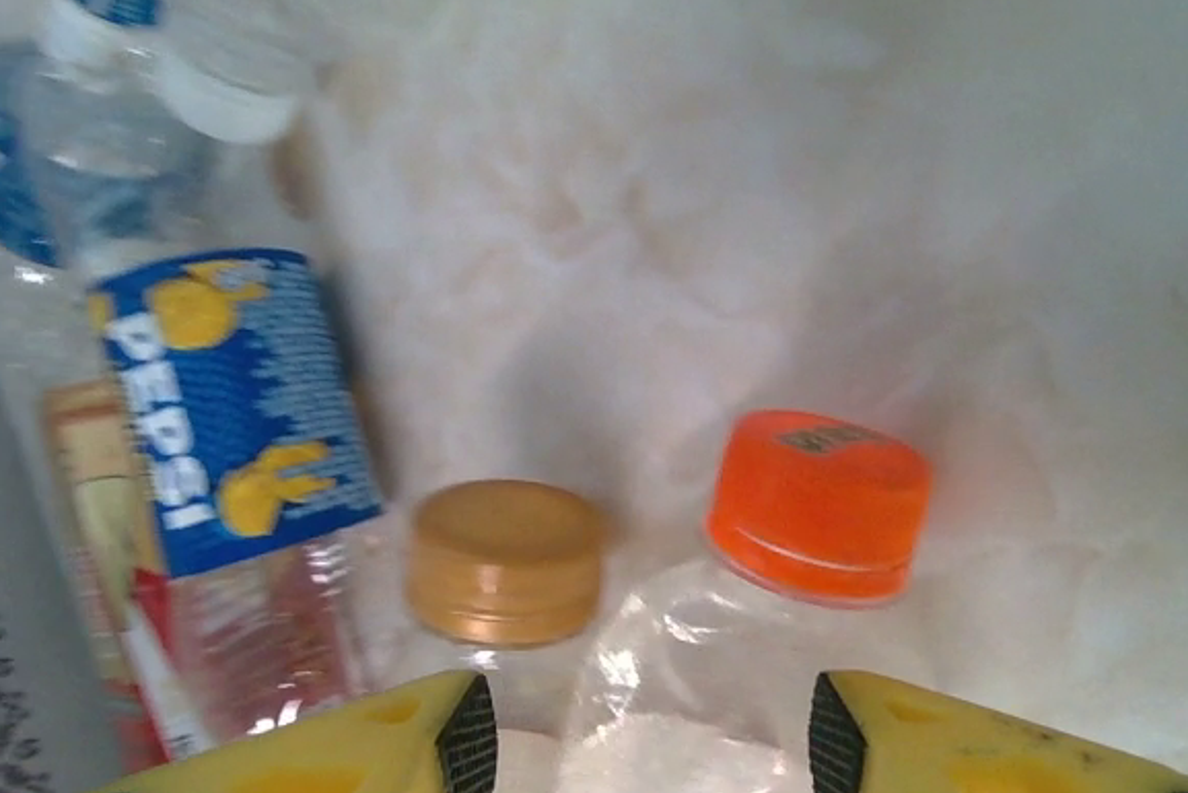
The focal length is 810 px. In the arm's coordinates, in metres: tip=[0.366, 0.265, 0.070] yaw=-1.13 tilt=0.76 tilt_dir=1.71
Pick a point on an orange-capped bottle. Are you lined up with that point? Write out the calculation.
Orange-capped bottle: pixel (701, 726)
Going straight down, the gripper lands at: (795, 615)
Offset right in the picture ≈ -0.026 m
Offset up in the picture ≈ -0.037 m
Picture right, in the arm's axes = (cos(yaw), sin(yaw)) = (cos(-1.13), sin(-1.13)) = (0.427, -0.904)
Picture up, in the arm's axes = (-sin(yaw), cos(yaw)) = (0.904, 0.427)
Move = offset right × picture right + offset up × picture up = -0.026 × (0.427, -0.904) + (-0.037) × (0.904, 0.427) = (-0.045, 0.008) m
Goal = tip + move = (0.366, 0.265) + (-0.045, 0.008) = (0.321, 0.273) m
Length of the move = √((-0.045)² + 0.008²) = 0.046 m
Lined up (within 0.02 m)? 0.046 ≥ 0.02, so no
